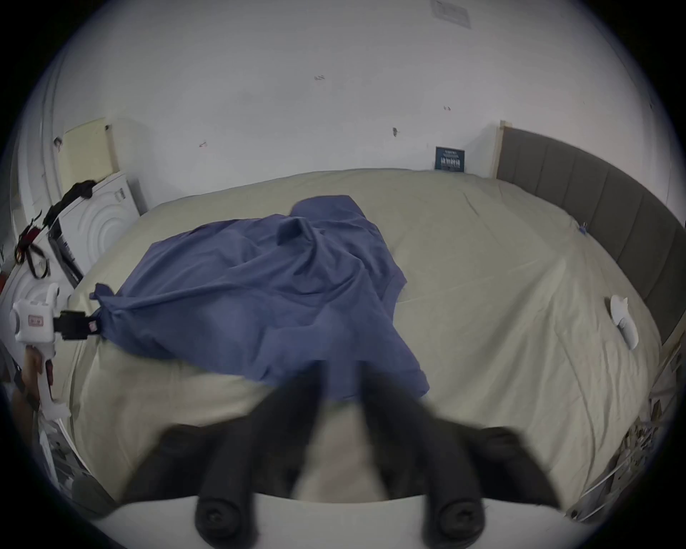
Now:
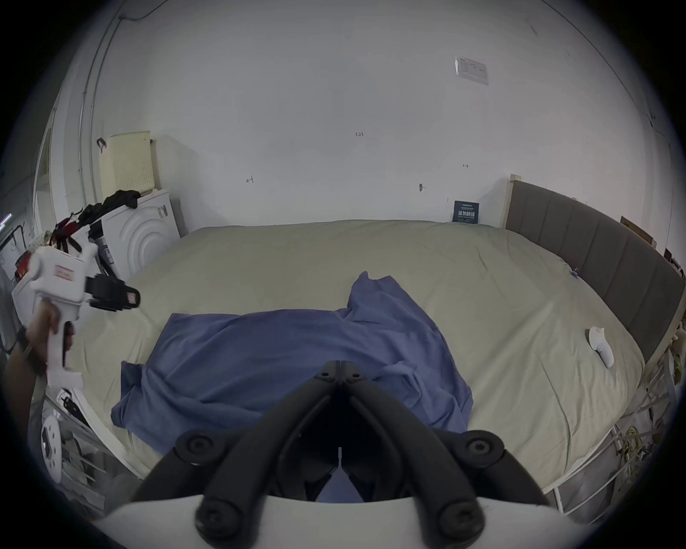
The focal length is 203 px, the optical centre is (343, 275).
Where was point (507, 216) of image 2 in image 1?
[497, 165]
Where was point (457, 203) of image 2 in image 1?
[438, 149]
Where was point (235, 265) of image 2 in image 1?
[174, 235]
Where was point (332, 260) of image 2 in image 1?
[275, 213]
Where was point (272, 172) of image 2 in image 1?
[225, 132]
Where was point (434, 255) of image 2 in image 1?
[408, 198]
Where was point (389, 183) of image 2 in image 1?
[356, 129]
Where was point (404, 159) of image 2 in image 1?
[373, 102]
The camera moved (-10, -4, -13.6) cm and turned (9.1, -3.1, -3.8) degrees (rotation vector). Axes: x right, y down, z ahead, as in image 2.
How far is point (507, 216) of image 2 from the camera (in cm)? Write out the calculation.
Same point in image 1: (497, 165)
Lens distortion: too large to triangulate
Depth by eye ≈ 94.4 cm
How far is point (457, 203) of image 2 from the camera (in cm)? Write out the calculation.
Same point in image 1: (438, 149)
Lens distortion: too large to triangulate
Depth by eye ≈ 102.6 cm
